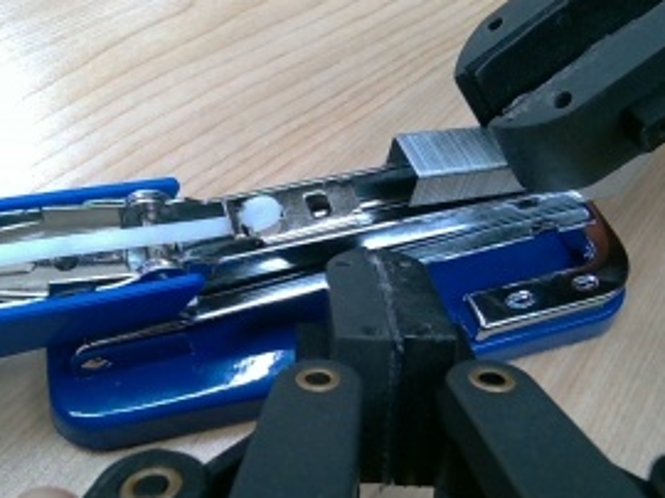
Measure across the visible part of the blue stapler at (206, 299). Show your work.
True size ≈ 4.3 cm
Opposite edges: (192, 201), (225, 423)
Size in pixels = √((225 - 192)² + (423 - 201)²) = 224 px
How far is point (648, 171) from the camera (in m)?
0.17
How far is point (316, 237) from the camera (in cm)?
9.8
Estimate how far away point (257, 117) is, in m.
0.16
